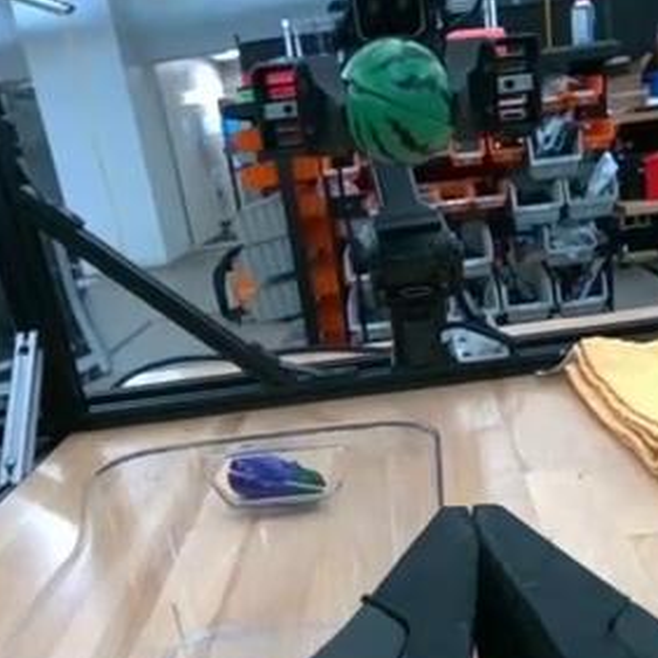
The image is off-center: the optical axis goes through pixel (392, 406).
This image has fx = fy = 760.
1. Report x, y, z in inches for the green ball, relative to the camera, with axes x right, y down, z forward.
0.1, -6.0, 14.7
